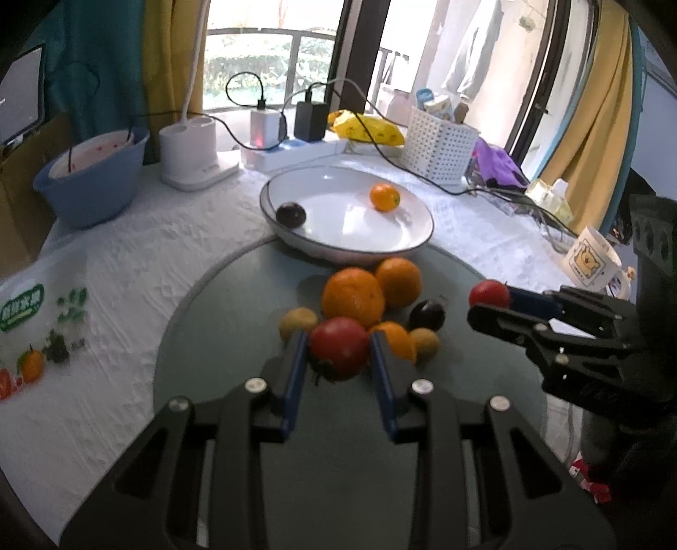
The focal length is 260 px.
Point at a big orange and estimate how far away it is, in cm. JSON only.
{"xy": [353, 292], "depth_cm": 16.0}
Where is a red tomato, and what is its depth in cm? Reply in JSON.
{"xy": [339, 342], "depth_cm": 11.2}
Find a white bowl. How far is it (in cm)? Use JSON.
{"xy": [344, 229], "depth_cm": 25.7}
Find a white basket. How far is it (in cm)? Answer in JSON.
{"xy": [438, 147], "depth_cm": 35.2}
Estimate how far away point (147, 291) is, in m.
0.17
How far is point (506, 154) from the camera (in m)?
0.53
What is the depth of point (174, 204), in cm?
25.3
